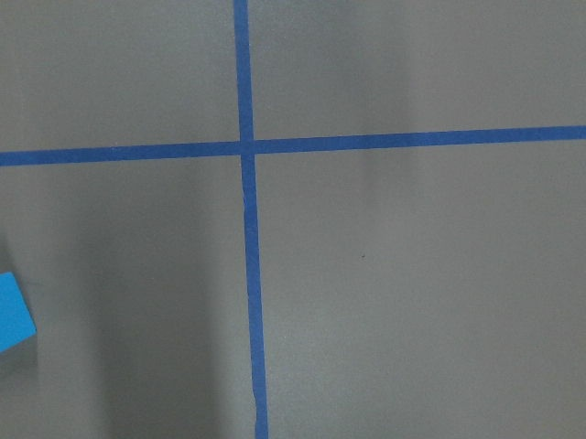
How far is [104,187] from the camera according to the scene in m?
0.311

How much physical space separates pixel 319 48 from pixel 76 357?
292 millimetres

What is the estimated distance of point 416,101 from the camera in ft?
1.036

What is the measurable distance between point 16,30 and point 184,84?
0.417 feet

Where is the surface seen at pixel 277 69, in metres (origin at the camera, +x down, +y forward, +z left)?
(-0.110, 0.312, 0.011)

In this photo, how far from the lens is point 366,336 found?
1.055ft

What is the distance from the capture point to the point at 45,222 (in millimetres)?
310

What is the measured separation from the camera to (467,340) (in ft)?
1.063

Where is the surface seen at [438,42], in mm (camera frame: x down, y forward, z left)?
(-131, 315, -108)

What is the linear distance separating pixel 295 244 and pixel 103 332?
15.8 cm

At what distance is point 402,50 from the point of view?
1.031 feet

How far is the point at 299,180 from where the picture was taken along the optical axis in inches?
12.43

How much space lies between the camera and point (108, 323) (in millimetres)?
315

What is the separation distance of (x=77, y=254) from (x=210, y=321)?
11.0 cm

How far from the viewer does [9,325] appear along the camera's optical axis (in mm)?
289

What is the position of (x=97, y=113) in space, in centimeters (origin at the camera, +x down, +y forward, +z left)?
(-7.6, 30.9, 14.3)

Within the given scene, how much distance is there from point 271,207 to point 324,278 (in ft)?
0.220

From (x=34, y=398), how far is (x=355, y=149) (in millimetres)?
304
